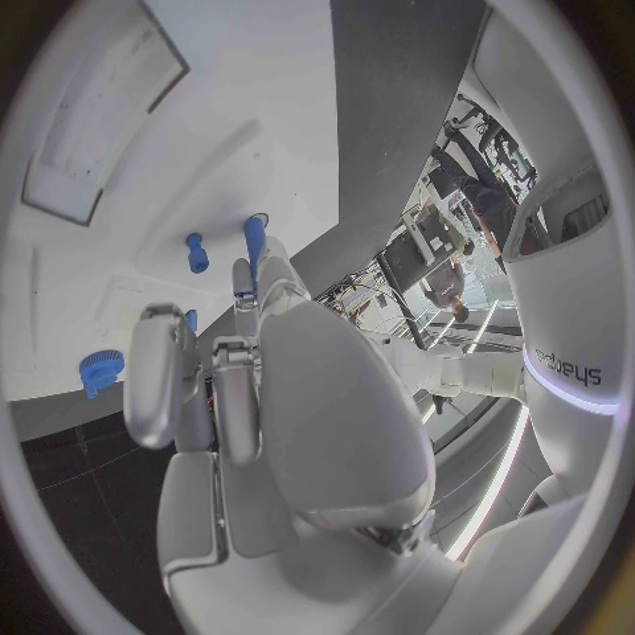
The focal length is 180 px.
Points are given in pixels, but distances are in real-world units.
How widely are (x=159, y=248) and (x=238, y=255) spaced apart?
77 millimetres

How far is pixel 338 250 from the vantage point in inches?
13.51

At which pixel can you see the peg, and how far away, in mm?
(254,238), 119 mm

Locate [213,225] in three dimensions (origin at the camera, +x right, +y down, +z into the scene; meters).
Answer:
(-0.071, -0.053, 0.112)

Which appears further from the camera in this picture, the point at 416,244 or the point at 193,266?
the point at 416,244

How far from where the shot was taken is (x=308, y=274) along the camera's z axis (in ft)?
1.186

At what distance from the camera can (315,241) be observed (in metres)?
0.250

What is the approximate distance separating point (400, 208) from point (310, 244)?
22.9 cm

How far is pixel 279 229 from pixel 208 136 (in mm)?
109

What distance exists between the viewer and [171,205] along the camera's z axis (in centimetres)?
7.7

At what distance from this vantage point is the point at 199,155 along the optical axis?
0.067 m

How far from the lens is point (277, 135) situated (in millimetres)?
86

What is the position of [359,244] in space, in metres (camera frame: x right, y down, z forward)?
(0.107, -0.132, 0.382)

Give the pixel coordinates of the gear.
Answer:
[97, 372]

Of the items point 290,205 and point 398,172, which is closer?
point 290,205

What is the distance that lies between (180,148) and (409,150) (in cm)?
24.0

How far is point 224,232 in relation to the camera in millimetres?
124

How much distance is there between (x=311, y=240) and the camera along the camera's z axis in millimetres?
235

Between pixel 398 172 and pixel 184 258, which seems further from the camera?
pixel 398 172
